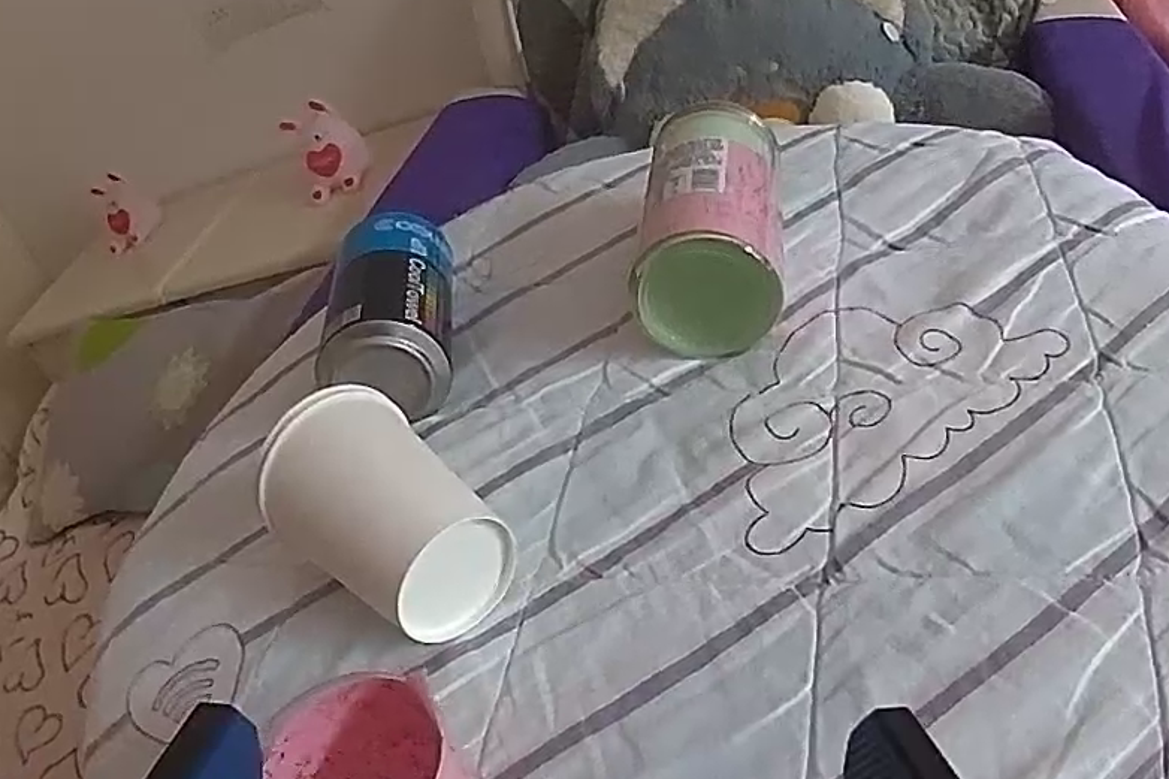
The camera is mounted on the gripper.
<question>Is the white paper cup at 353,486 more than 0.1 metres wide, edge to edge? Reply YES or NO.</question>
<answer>NO.</answer>
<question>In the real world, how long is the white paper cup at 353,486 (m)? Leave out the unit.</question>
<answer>0.109</answer>
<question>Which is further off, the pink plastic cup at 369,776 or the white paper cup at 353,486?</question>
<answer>white paper cup</answer>
